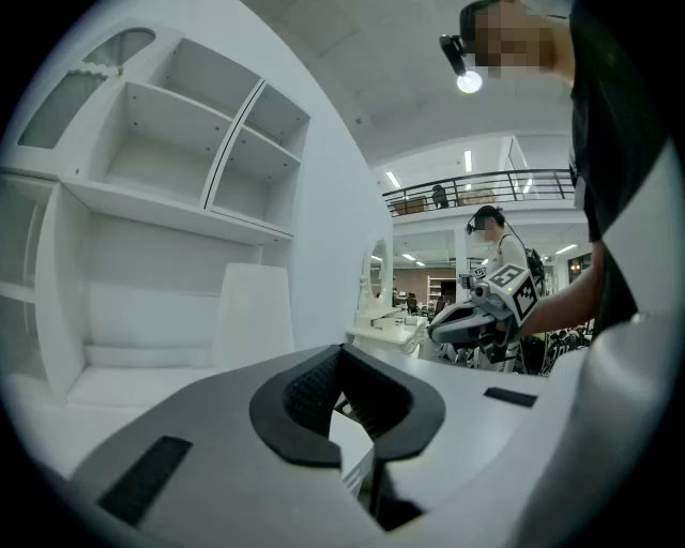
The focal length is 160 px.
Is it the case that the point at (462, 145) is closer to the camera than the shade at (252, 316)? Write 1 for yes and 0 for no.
0

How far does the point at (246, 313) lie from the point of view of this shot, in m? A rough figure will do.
roughly 0.23 m

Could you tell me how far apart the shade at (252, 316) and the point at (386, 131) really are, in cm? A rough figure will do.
roughly 483 cm

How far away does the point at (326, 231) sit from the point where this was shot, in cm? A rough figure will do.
roughly 79 cm

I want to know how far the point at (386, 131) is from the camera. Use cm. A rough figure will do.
roughly 320 cm

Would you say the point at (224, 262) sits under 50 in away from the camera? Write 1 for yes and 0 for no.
1

